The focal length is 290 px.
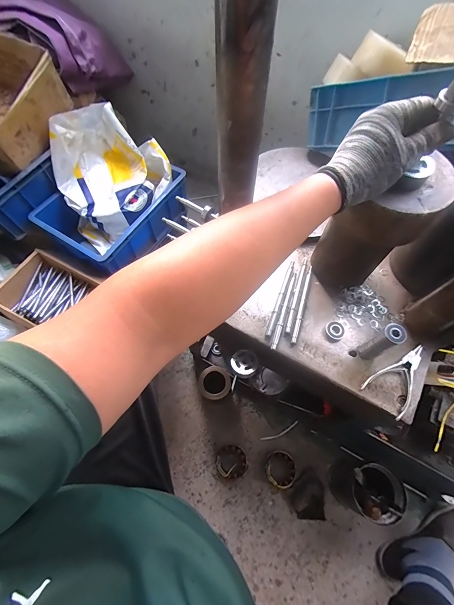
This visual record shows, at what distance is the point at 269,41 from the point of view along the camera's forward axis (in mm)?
305

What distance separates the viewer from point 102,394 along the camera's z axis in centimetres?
20.4

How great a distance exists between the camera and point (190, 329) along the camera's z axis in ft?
0.844

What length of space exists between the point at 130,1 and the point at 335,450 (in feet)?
4.779

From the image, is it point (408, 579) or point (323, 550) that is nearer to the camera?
point (408, 579)

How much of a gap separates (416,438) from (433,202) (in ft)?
1.744

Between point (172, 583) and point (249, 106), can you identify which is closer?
point (172, 583)

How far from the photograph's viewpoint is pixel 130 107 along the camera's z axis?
117.4 cm

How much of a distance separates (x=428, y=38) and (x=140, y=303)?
667 millimetres

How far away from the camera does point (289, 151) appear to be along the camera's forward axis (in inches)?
26.31

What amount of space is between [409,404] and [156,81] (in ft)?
4.231

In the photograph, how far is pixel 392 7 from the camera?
2.102 ft

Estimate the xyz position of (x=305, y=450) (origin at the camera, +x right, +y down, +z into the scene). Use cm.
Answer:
(22.4, 42.2, 81.5)

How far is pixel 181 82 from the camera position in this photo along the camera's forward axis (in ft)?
3.319

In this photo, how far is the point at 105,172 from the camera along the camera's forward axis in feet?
2.965

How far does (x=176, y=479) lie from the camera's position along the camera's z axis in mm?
789

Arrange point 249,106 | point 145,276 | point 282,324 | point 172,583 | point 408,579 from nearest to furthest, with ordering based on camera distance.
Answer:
point 145,276 < point 172,583 < point 249,106 < point 282,324 < point 408,579

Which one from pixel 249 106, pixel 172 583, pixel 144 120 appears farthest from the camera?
pixel 144 120

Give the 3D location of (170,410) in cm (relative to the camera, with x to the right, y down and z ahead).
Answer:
(-17.1, 32.8, 86.8)

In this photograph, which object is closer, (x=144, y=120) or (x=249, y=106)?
(x=249, y=106)

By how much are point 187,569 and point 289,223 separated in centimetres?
38.9

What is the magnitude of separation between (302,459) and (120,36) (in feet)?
4.793

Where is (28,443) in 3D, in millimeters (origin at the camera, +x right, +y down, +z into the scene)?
(-121, 86, 174)
